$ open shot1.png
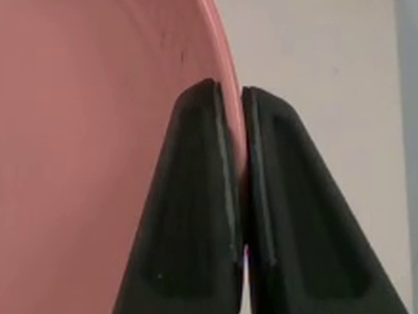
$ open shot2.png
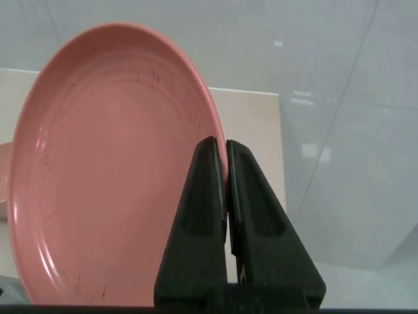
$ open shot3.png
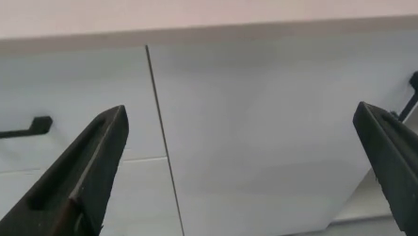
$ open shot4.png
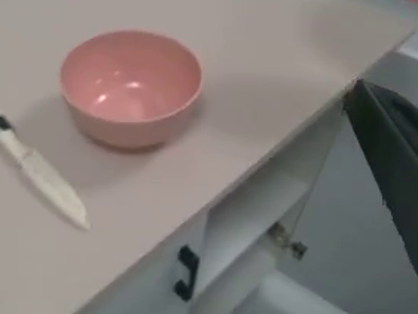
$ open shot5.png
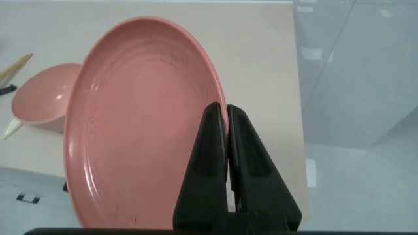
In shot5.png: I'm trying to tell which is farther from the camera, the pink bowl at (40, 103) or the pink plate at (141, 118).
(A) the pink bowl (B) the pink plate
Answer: A
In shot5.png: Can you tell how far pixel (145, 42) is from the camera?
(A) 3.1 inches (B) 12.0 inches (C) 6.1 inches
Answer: C
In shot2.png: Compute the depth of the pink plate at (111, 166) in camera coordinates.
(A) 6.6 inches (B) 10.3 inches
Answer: A
